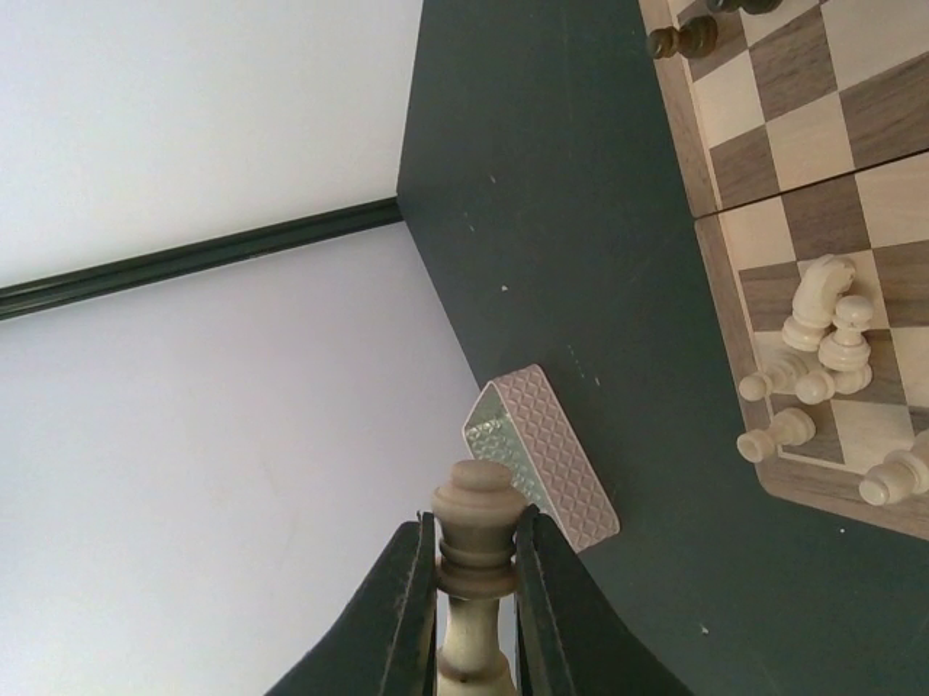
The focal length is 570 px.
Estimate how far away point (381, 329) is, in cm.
81.9
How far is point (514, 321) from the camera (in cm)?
57.2
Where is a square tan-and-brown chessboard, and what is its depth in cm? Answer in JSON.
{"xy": [815, 138], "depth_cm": 20.8}
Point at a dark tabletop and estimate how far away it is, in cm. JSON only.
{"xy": [579, 216], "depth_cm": 40.8}
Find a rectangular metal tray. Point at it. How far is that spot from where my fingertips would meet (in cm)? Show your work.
Where the fingertips would meet: at (475, 547), depth ≈ 9.6 cm
Rectangular metal tray: at (543, 457), depth ≈ 50.6 cm
Ahead = object depth - fingertip depth = 50.6 - 9.6 = 41.0 cm
Right of the fingertips ≈ 7.3 cm
Down from the fingertips ≈ 6.3 cm
Distance = sqrt(ahead^2 + right^2 + down^2) = sqrt(41.0^2 + 7.3^2 + 6.3^2) = 42.1 cm
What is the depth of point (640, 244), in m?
0.356
